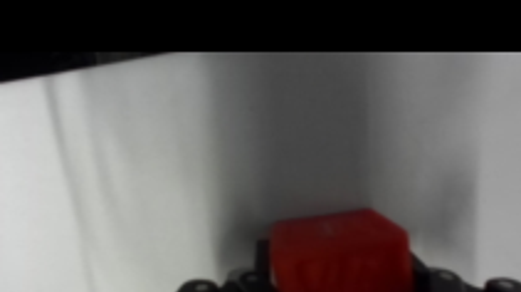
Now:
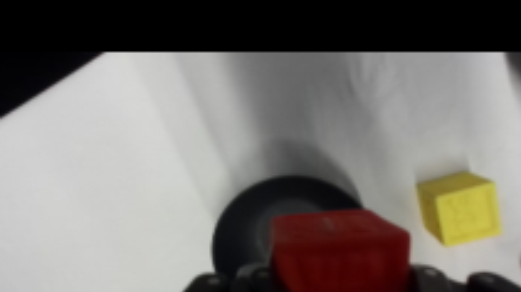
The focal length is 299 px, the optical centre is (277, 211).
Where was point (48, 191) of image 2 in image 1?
out of view
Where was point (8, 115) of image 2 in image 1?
out of view
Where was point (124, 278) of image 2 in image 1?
out of view
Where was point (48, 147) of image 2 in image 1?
out of view
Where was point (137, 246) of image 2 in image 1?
out of view
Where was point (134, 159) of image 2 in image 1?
out of view
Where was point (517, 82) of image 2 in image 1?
out of view
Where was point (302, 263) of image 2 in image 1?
moved
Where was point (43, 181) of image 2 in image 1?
out of view
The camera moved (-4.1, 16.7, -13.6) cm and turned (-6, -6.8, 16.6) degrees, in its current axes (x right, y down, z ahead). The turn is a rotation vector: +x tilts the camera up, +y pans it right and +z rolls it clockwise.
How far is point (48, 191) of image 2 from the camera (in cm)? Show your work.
Same point in image 1: out of view, so can't triangulate
Depth ≈ 38.1 cm
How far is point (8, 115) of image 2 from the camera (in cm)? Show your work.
Same point in image 1: out of view, so can't triangulate
Depth ≈ 35.8 cm
